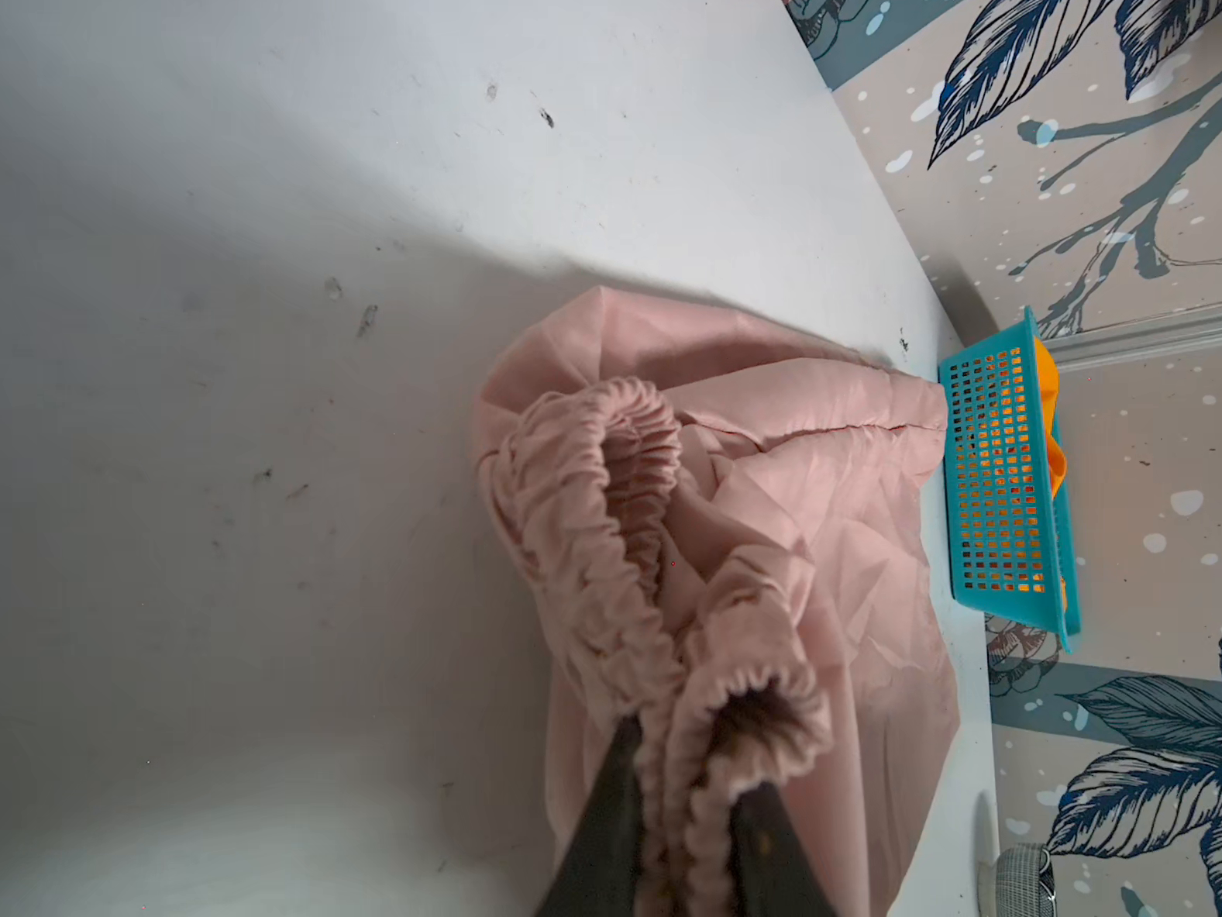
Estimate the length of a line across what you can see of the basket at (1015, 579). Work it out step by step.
Real size: about 29.7 cm
Edges: (991, 337), (1018, 621)
Size in pixels = sqrt((1018 - 991)^2 + (621 - 337)^2) = 285 px
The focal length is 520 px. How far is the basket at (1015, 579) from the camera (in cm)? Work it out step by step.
Distance = focal length * real size / size in pixels = 520 * 29.7 / 285 = 54.2 cm
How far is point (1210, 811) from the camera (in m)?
0.586
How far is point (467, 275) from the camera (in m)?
0.166
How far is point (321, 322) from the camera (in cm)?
13.3
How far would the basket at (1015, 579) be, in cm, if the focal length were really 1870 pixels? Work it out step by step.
Distance = focal length * real size / size in pixels = 1870 * 29.7 / 285 = 194.9 cm
